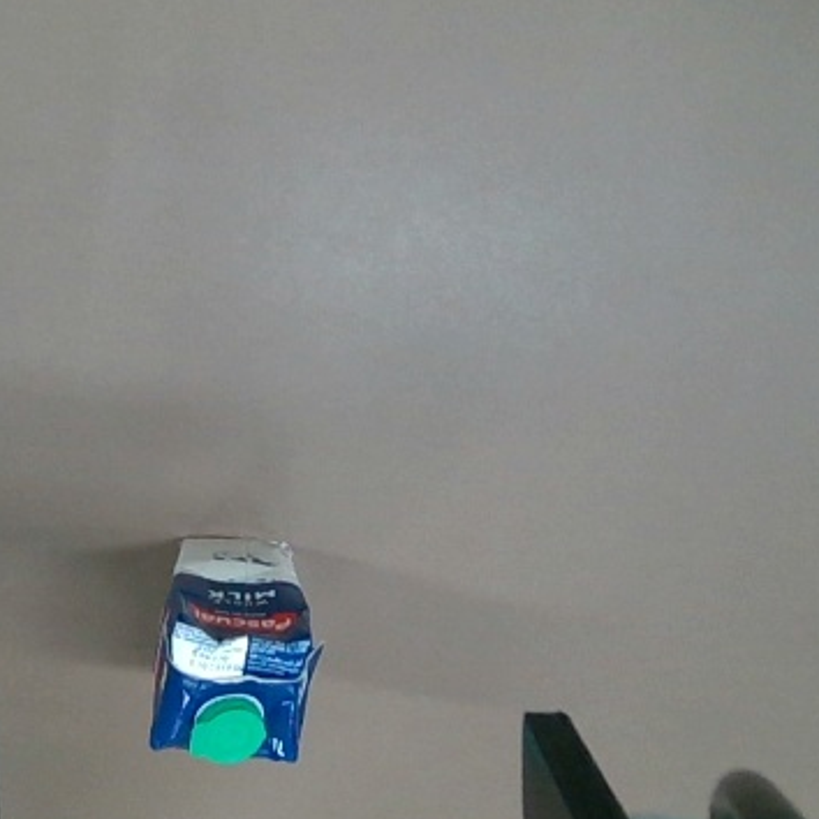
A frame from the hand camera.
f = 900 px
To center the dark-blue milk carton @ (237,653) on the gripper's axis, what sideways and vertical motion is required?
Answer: 2.4 centimetres left, 8.2 centimetres down.
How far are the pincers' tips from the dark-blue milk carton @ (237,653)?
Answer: Approximately 25.1 centimetres.
